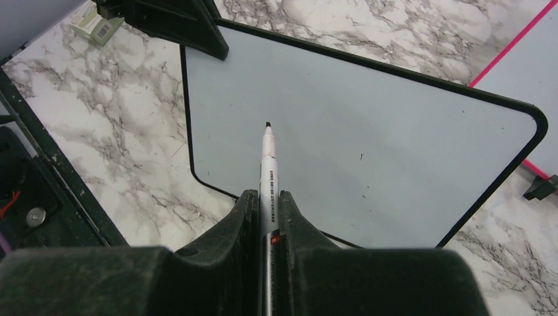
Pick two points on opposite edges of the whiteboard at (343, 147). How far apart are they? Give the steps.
Actual size ≈ 30.1 cm
Edge pixels: (185, 103), (494, 189)
Size in pixels = √((494 - 185)² + (189 - 103)²) = 321 px
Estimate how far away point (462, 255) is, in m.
0.34
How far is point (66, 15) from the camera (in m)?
0.59
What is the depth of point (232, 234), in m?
0.09
